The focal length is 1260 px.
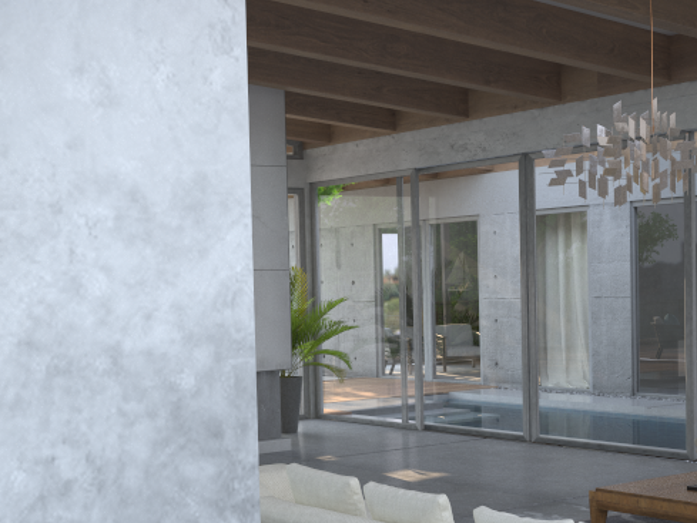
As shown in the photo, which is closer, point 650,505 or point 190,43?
point 190,43

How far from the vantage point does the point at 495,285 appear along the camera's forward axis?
12.6 m

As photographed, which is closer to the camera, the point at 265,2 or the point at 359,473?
the point at 265,2

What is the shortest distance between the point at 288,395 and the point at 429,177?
2693 millimetres

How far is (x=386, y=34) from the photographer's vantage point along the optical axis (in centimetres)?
1043

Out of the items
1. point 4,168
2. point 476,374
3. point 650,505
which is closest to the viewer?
point 4,168

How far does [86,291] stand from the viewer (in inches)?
66.3

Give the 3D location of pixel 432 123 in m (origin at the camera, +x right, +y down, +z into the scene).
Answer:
(0.83, -1.38, 13.01)

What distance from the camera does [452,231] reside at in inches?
513

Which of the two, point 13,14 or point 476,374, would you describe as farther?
point 476,374

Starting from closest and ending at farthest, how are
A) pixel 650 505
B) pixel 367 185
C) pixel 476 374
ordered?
1. pixel 650 505
2. pixel 476 374
3. pixel 367 185

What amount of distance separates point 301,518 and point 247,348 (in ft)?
13.2

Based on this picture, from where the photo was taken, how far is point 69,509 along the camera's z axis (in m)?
1.65

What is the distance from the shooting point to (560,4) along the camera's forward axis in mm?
9909

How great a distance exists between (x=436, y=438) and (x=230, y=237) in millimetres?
10981

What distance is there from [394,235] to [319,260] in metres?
1.33

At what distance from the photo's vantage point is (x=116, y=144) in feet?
5.65

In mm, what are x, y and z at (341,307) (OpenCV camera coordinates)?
(-85, 518, 14326)

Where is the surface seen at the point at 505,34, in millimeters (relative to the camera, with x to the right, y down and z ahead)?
(1140, -1658, 9596)

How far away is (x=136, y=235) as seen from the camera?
1.74 meters

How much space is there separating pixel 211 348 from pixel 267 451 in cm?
1008

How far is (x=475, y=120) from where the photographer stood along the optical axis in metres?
12.5

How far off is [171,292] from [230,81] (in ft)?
1.05
